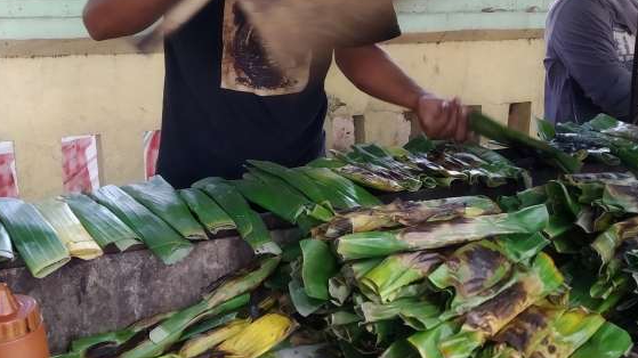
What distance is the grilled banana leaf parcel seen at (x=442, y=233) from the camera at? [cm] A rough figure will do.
85 centimeters or so.
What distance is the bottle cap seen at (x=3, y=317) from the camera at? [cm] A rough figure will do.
71 centimeters or so.
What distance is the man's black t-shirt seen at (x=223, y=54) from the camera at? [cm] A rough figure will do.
117 centimeters or so.
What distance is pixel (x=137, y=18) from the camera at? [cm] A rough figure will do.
100 centimeters or so.
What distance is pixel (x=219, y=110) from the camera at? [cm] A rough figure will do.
123 centimeters or so.
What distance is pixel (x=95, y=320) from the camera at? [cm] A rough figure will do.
91 centimeters or so.
